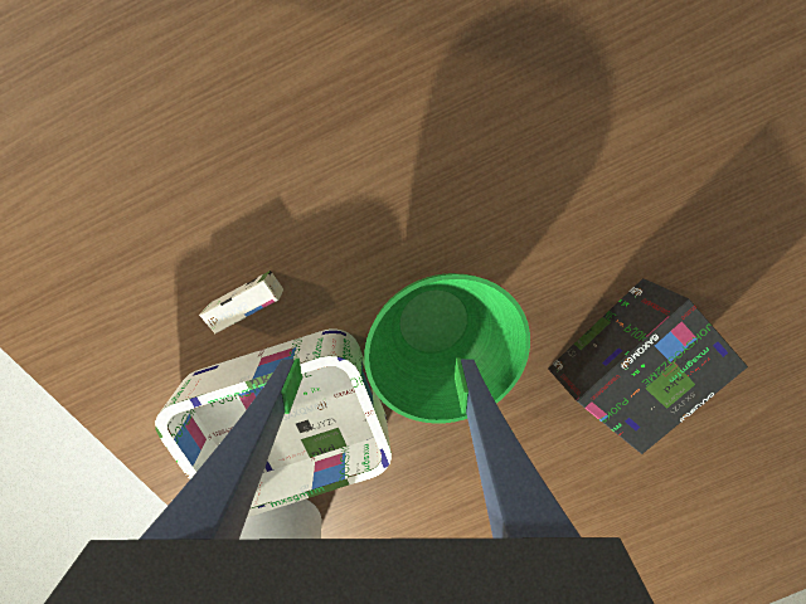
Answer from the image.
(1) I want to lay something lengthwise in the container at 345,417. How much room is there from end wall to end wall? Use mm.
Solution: 132
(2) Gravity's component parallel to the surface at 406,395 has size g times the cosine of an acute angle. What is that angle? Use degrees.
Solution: 22
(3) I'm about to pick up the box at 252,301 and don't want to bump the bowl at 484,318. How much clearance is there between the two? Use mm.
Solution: 68
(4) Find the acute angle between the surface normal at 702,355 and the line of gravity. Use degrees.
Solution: 0
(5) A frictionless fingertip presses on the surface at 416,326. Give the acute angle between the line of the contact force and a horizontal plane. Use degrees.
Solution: 90
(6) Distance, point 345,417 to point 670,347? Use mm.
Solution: 258
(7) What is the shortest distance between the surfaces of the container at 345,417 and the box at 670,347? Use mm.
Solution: 148
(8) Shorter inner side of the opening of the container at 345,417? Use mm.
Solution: 101
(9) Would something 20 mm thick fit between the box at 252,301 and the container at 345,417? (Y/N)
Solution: Y
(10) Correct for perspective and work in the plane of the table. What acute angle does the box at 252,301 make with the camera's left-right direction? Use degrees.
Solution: 27
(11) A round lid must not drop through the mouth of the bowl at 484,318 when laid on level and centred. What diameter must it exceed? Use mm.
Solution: 105
